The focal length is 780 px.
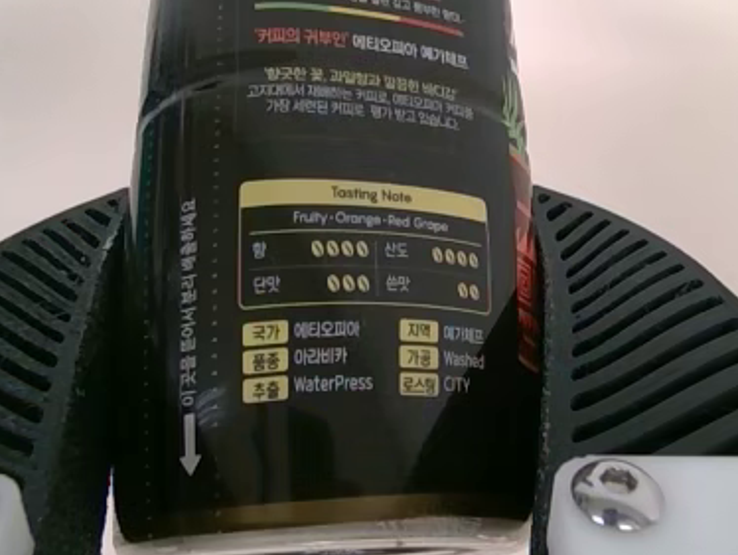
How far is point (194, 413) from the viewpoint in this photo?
0.090m

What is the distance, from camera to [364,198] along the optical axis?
9.3cm

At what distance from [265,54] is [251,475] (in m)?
0.051

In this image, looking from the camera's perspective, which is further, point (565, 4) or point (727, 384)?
point (565, 4)

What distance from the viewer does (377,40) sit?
99 millimetres

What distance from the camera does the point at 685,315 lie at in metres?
0.090

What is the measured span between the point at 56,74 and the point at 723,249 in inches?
12.28

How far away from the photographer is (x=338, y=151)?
94 mm

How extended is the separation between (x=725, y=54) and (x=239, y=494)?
0.946ft

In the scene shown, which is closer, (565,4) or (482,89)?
(482,89)

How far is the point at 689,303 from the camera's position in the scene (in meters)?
0.091

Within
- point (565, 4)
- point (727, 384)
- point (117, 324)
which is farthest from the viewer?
point (565, 4)

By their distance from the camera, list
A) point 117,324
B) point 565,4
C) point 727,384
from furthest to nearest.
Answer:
point 565,4, point 117,324, point 727,384

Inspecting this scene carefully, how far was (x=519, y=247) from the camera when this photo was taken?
0.331ft

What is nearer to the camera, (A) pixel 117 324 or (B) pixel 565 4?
(A) pixel 117 324

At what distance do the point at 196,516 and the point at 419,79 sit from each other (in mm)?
59

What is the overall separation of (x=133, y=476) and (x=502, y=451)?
44mm

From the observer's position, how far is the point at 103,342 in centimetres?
9.6

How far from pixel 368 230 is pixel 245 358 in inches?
0.80

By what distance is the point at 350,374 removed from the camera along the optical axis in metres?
0.088

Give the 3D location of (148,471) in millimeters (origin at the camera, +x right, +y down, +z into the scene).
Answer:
(-25, 22, 92)

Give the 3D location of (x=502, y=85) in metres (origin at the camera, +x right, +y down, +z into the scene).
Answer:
(0.019, -0.027, 0.107)

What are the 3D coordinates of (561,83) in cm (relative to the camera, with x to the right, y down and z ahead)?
(7.9, -7.9, 31.0)
